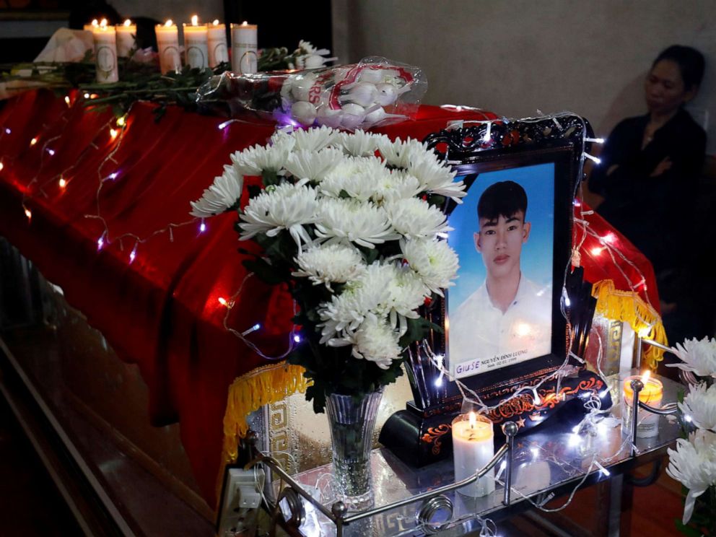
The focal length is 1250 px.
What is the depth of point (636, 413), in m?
2.025
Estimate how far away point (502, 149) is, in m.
1.935
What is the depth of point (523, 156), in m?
1.958
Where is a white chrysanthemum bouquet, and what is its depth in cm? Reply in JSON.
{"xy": [345, 244], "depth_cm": 164.1}
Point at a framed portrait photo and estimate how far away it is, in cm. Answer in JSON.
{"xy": [508, 255], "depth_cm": 199.3}
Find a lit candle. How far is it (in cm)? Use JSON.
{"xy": [473, 452], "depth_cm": 188.9}
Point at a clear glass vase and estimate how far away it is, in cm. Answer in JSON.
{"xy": [353, 444], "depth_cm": 182.5}
